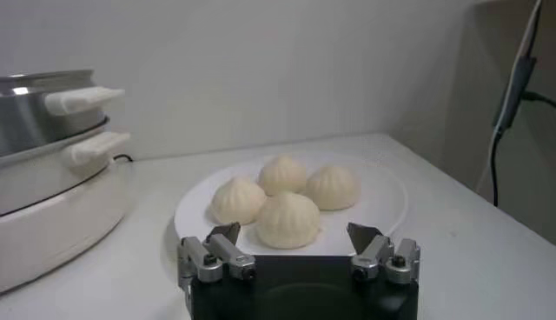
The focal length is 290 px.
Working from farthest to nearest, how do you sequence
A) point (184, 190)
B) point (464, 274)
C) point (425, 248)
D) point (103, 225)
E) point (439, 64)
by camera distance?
point (439, 64) > point (184, 190) > point (103, 225) > point (425, 248) > point (464, 274)

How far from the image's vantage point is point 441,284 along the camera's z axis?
0.277m

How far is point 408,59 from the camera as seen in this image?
2.121 feet

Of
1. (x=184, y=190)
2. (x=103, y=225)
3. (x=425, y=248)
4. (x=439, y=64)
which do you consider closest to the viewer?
(x=425, y=248)

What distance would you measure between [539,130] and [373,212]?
1.784 feet

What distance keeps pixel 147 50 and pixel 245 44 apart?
0.217 m

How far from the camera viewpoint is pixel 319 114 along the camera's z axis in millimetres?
684

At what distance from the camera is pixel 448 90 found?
2.223 feet

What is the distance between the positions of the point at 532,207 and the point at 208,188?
2.500ft

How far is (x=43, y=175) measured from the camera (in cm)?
30.5

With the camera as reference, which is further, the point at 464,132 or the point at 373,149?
the point at 464,132

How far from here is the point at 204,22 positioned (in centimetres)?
59.9

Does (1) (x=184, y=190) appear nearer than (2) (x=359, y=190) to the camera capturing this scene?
No

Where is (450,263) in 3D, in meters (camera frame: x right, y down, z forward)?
(0.182, 0.109, 0.303)

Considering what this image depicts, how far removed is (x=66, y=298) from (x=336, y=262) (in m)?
0.309

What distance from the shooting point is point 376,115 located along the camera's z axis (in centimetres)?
69.3

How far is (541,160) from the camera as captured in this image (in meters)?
0.647

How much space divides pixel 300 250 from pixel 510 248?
23.6 cm

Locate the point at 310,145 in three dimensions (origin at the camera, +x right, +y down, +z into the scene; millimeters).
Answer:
(72, -38, 697)

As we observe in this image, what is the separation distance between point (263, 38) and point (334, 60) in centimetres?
16.6

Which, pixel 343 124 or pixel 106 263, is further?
pixel 343 124

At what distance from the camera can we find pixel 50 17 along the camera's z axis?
0.591 m

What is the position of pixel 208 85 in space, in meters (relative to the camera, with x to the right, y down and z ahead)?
(-0.165, -0.173, 0.649)
